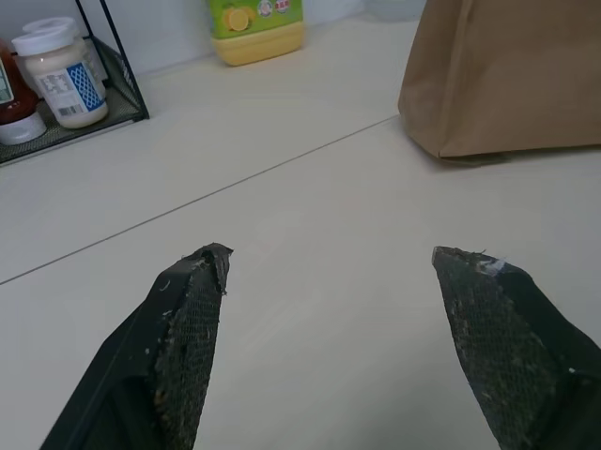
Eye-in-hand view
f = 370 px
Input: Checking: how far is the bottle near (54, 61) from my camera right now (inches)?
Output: 16in.
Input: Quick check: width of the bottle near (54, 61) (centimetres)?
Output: 6cm.
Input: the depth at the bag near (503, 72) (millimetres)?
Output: 239mm.
